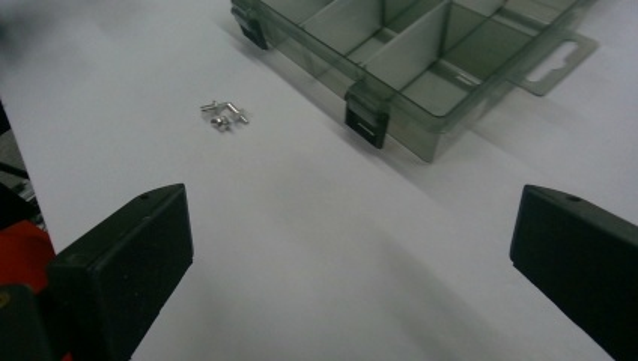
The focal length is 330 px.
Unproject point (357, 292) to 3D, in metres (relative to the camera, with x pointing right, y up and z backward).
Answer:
(0.018, -0.052, -0.150)

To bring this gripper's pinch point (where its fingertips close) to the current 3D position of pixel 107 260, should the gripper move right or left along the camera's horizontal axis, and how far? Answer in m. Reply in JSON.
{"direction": "left", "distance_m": 0.046}

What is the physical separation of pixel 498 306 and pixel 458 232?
3.5 cm

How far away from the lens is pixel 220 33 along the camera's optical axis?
0.843 feet

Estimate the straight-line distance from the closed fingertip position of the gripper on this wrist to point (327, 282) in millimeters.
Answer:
59

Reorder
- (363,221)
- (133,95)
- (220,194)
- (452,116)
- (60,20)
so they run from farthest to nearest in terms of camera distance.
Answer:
1. (60,20)
2. (133,95)
3. (220,194)
4. (363,221)
5. (452,116)

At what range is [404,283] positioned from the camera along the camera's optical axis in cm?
14.8

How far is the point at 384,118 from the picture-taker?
15.9 cm

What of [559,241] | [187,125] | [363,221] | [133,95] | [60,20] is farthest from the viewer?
[60,20]

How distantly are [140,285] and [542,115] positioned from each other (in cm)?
19.8

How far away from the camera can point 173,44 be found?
26.1 cm

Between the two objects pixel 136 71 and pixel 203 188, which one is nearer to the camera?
pixel 203 188

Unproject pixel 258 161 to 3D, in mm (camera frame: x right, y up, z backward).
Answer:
(-36, 11, -193)

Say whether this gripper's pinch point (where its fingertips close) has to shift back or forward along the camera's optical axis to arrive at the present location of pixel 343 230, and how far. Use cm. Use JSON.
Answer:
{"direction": "forward", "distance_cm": 5.2}

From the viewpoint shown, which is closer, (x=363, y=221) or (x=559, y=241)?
(x=559, y=241)

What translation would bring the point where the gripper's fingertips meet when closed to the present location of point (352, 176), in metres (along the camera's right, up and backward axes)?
(0.010, 0.008, -0.065)

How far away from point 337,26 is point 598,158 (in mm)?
154

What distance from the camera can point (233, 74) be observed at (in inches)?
9.14

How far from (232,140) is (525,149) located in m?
0.164

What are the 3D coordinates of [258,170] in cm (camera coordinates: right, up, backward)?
(-3.5, 0.5, -19.0)

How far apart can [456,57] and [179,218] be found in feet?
0.583

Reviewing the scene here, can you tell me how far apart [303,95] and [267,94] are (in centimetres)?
2.5

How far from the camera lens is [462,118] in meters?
0.143

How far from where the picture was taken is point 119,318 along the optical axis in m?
0.061

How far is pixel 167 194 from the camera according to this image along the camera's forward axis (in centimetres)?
8.2

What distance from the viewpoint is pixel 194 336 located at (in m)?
0.154

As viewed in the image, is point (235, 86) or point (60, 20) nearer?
point (235, 86)
